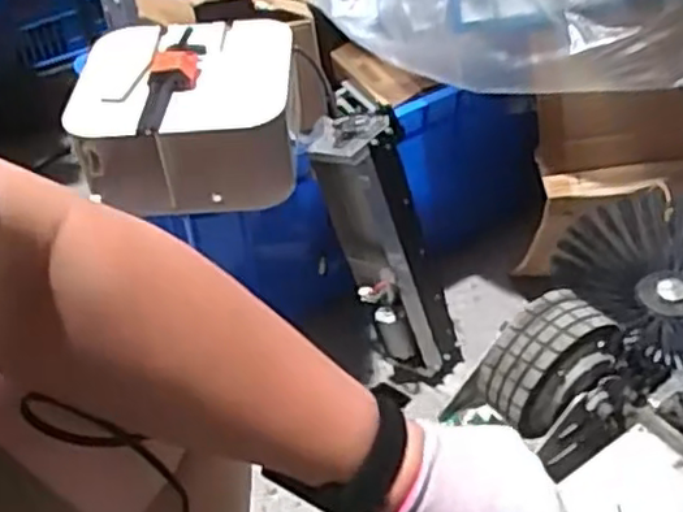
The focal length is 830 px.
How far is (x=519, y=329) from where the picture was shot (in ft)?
2.280

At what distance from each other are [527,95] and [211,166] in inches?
16.17

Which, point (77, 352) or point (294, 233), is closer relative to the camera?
point (77, 352)

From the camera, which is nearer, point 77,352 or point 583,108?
point 77,352

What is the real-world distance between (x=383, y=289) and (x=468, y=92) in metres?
0.280

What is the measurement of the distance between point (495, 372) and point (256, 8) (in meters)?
0.638

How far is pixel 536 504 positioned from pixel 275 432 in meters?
0.152

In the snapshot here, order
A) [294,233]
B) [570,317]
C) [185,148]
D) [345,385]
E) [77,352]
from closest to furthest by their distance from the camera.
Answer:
[77,352], [345,385], [570,317], [185,148], [294,233]

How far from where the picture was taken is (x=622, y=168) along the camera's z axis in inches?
41.80

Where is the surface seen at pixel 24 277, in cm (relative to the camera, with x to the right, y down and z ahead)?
(-14.3, 1.0, 37.6)

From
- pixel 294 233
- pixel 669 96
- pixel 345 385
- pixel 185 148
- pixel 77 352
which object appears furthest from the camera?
pixel 294 233

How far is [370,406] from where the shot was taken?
17.84 inches

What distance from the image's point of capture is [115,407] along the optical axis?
0.429 m

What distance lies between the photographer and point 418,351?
108.7 cm

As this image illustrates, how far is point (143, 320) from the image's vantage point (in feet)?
1.333

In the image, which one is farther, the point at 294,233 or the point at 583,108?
the point at 294,233

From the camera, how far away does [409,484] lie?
46.1 cm

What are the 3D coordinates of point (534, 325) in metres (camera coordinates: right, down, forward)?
(0.160, 0.058, 0.693)

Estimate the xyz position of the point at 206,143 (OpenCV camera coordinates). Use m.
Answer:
(-0.142, -0.118, 0.876)

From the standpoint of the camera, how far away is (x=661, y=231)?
81.4 cm

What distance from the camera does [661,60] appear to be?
95.0cm

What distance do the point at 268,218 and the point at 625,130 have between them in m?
0.471

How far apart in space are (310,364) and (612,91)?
2.256 ft
